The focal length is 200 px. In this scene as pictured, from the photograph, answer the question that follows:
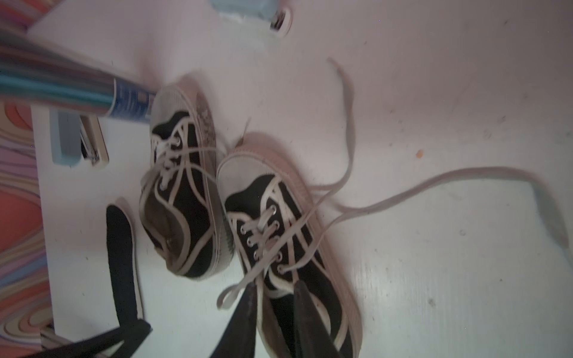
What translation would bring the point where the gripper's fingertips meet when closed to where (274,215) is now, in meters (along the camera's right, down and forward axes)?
(-0.005, -0.013, 0.122)

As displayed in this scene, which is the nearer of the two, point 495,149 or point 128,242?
point 495,149

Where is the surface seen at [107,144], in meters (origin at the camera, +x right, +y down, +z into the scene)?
(-0.328, -0.061, 0.385)

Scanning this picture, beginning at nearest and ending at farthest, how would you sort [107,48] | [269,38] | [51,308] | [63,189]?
[269,38] < [107,48] < [63,189] < [51,308]

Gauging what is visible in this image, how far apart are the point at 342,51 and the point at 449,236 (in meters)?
0.21

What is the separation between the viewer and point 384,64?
8.18 inches

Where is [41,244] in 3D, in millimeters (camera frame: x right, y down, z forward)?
(-608, 157, 513)

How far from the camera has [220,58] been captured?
0.28 metres

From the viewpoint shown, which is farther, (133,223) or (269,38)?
(133,223)

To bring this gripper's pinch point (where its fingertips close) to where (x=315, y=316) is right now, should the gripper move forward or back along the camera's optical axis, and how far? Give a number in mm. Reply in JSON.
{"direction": "back", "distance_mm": 24}

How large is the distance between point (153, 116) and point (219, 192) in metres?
0.14

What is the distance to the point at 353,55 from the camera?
218mm

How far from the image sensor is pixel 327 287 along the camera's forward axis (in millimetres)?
189

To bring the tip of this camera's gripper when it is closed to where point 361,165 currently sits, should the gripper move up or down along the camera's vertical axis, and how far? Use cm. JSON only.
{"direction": "up", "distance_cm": 6.5}

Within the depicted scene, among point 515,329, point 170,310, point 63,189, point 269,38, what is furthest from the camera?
point 63,189

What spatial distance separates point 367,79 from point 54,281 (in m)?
0.76

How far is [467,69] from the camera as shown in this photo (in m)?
0.18

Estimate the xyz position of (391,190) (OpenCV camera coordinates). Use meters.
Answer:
(0.118, 0.011, 0.209)

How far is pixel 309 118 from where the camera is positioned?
0.781ft

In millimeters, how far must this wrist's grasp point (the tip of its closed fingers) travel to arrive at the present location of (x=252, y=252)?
131

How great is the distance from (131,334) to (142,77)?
1.139 feet

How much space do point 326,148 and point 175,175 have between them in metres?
0.18

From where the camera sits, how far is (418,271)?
0.667ft

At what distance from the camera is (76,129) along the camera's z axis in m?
0.36

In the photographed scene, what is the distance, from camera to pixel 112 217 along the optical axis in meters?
0.38

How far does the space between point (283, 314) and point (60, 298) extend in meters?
0.60

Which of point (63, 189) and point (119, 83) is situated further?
point (63, 189)
